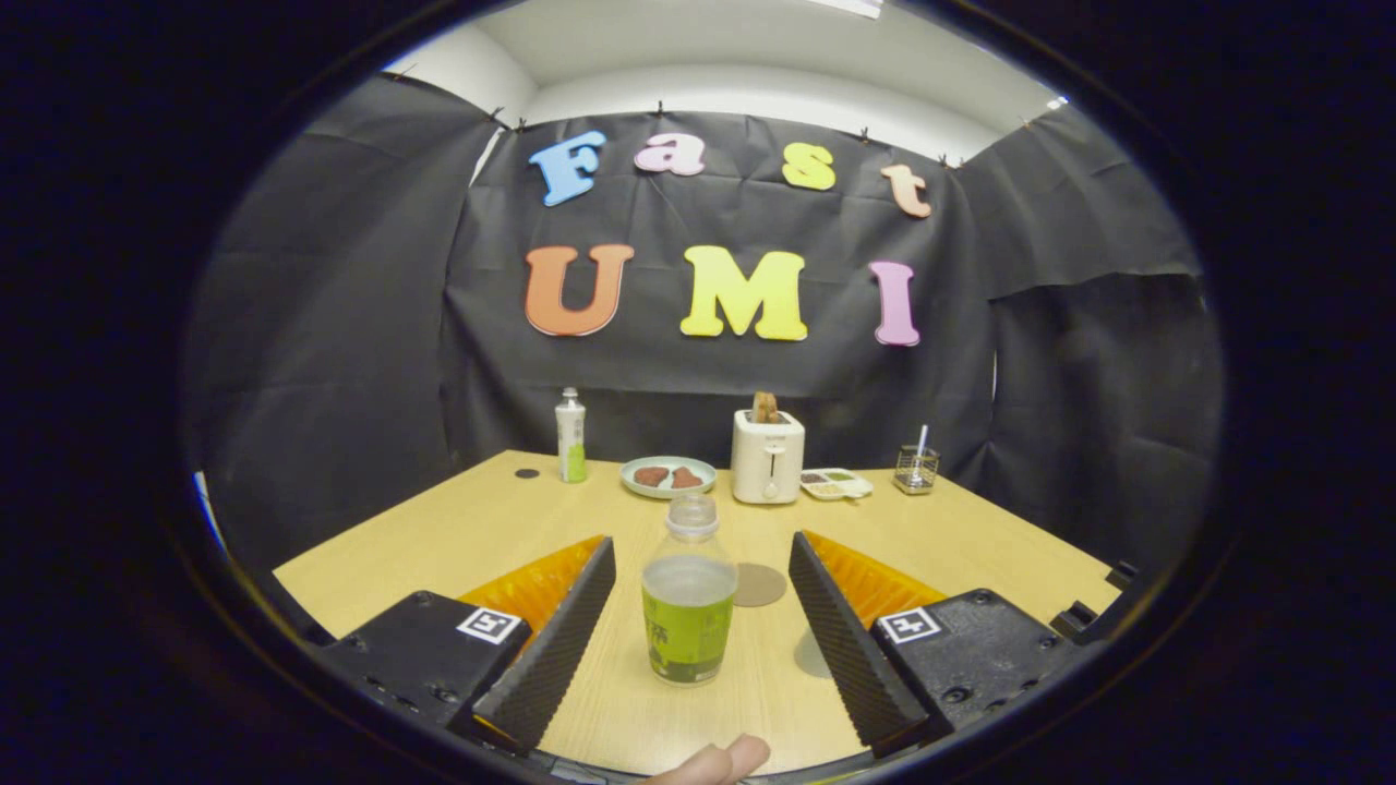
(1) Would a student be correct in claiming the camera is closer to the bottle located at (688, 592) than to the white toaster?
Solution: yes
(2) Sorting objects by depth in ascending order, with depth measured from the camera, which comes last, the bottle located at (688, 592) or the white toaster?
Solution: the white toaster
